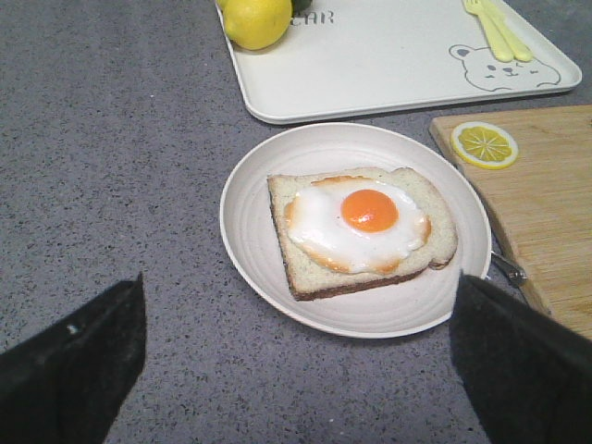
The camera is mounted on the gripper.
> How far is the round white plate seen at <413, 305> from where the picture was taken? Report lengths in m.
Roughly 0.310 meters.
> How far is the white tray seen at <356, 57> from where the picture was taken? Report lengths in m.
Roughly 0.517 meters.
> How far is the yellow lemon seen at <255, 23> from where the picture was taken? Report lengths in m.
Roughly 0.475 meters.
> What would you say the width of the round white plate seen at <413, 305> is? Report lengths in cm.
19.4 centimeters, roughly.
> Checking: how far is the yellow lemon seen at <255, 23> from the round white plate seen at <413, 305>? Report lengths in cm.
approx 32.8 centimeters
